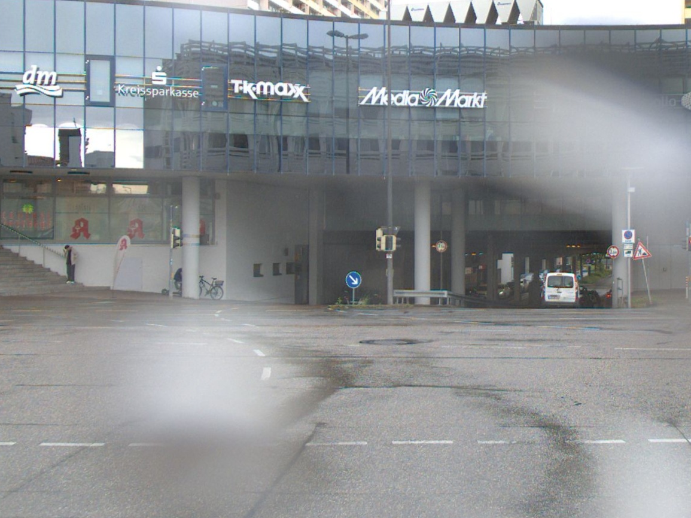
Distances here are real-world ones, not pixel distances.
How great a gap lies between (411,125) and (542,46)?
7.31m

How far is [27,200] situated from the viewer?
46641 millimetres

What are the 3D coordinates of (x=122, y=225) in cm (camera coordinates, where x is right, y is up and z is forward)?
(-1061, 152, 4714)

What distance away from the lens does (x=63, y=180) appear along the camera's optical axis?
46628mm

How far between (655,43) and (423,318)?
25.5m

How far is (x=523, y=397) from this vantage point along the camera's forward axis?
10335 millimetres

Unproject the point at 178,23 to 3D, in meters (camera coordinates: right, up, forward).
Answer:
(-7.31, 9.86, 42.82)

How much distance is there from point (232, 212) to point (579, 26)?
19.1 metres

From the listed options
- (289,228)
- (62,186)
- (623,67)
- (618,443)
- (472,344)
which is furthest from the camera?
(289,228)

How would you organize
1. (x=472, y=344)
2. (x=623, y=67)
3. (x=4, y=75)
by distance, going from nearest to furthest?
(x=472, y=344)
(x=4, y=75)
(x=623, y=67)

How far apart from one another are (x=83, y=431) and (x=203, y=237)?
38200 millimetres

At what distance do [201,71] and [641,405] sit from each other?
3574cm

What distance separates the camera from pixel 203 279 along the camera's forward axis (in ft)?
158

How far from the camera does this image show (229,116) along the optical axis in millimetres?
43154

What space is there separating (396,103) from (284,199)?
12378 millimetres

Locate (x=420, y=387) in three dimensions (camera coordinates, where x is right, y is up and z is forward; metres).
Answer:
(0.88, -1.44, 11.39)

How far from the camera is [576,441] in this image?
25.7 feet

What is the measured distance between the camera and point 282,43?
44.1 meters

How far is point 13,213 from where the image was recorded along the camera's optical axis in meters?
46.5

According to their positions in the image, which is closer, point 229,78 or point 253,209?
point 229,78

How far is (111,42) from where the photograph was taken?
41.9 m

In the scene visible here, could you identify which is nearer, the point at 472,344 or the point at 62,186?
the point at 472,344

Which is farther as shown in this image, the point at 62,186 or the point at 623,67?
the point at 62,186
